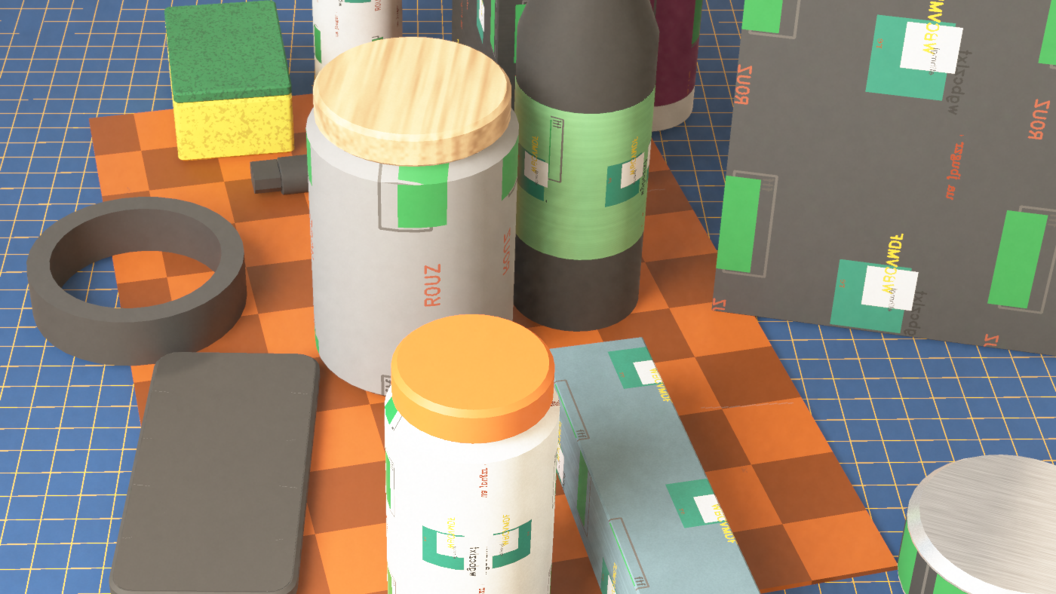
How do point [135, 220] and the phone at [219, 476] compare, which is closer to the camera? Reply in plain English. It looks like the phone at [219, 476] is nearer.
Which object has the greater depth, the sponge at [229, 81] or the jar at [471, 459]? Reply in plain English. The sponge lies farther out.
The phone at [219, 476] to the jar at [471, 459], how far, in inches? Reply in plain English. My estimate is 7 inches.
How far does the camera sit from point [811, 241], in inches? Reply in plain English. 35 inches or so.
